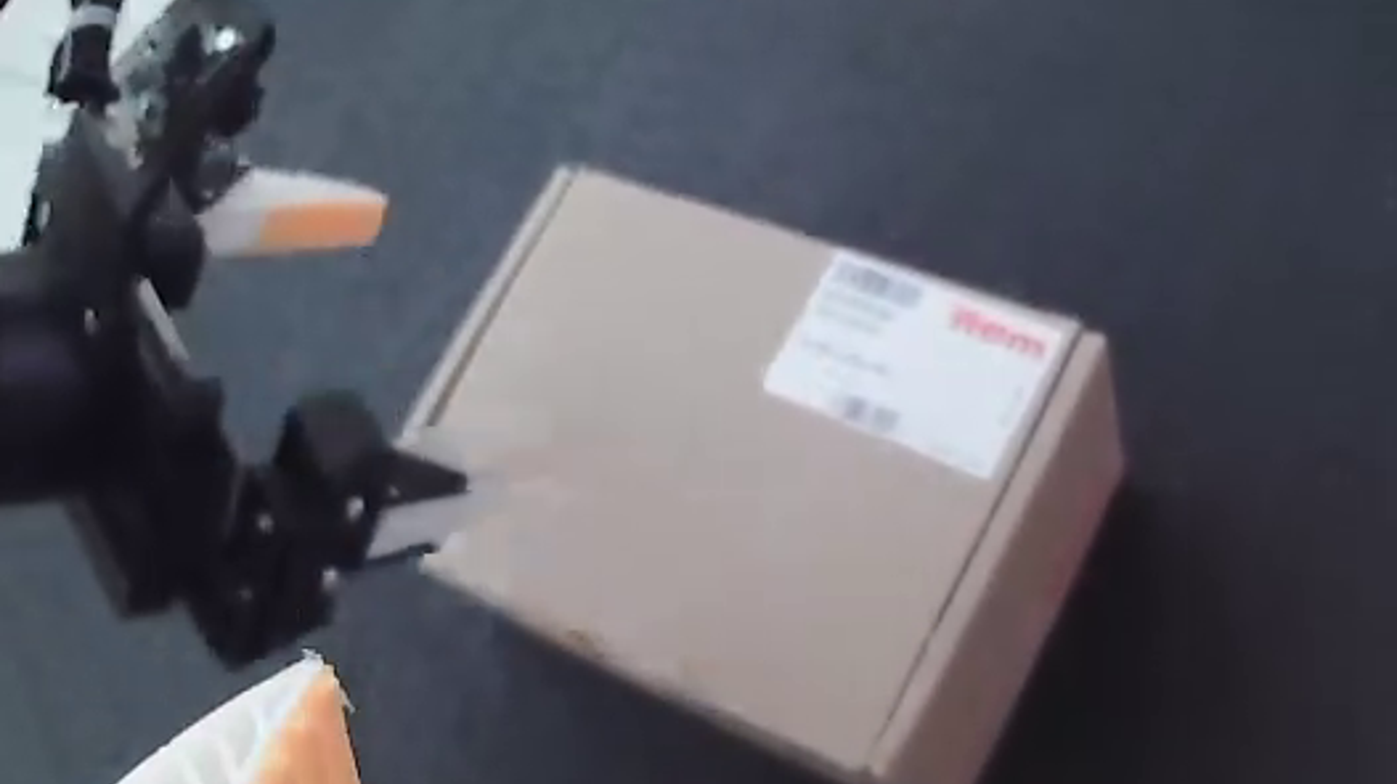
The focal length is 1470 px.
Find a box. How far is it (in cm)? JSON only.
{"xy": [780, 488], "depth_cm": 37.3}
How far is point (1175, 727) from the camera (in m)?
0.417
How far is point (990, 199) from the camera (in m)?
0.505
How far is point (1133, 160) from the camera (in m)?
0.499
